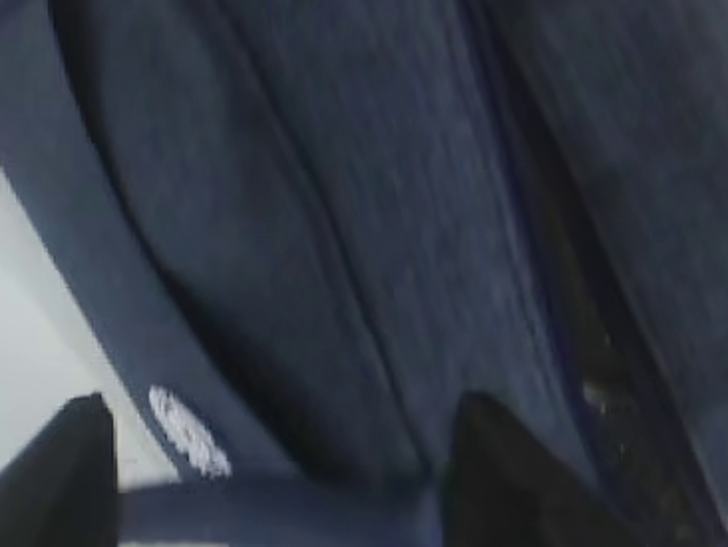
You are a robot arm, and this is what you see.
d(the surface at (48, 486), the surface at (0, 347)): 23.6 cm
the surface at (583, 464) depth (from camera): 16.7 cm
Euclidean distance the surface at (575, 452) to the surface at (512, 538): 7.5 cm
